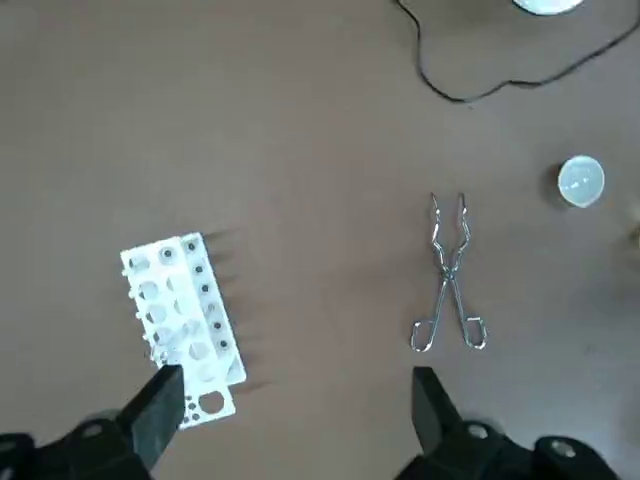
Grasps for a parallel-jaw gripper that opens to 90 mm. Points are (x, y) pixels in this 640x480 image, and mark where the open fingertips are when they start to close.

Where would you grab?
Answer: [[573, 150], [574, 213]]

